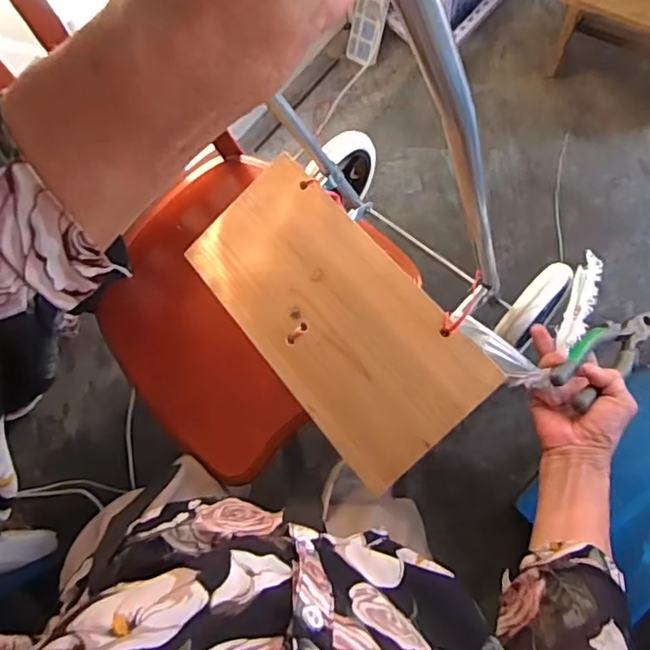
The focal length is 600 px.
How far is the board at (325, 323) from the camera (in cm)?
64.7
